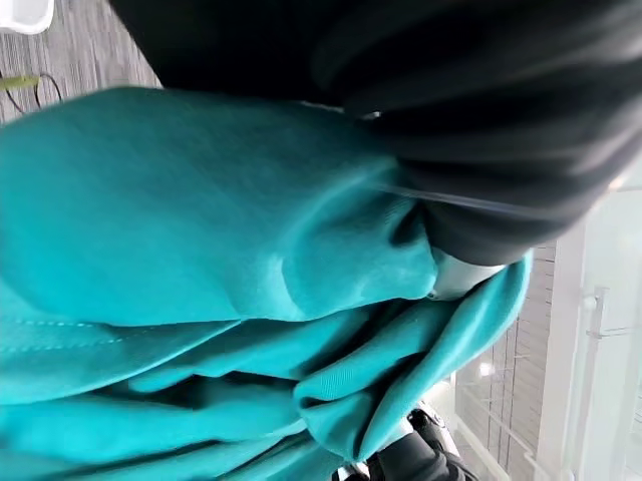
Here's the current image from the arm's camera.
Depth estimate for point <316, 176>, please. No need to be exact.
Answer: Its depth is about 79 mm.
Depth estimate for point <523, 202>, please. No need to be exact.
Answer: Its depth is about 65 mm.
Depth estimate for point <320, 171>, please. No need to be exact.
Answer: Its depth is about 79 mm.
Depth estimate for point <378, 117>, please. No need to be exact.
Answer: Its depth is about 75 mm.
